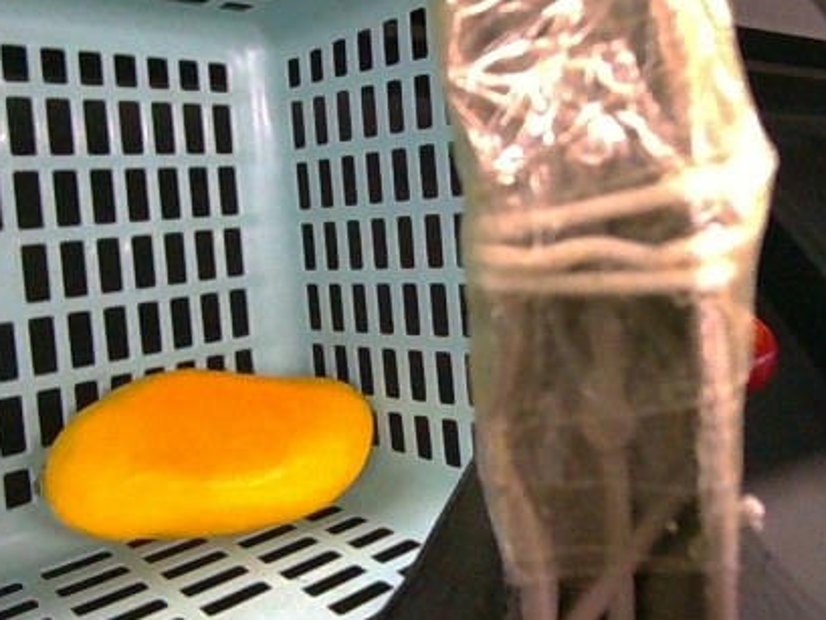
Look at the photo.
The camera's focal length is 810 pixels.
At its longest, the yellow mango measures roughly 114 millimeters.
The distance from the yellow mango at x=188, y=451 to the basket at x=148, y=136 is 127 millimeters.
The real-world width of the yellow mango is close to 62 millimeters.
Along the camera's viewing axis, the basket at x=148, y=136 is 324 millimeters out.
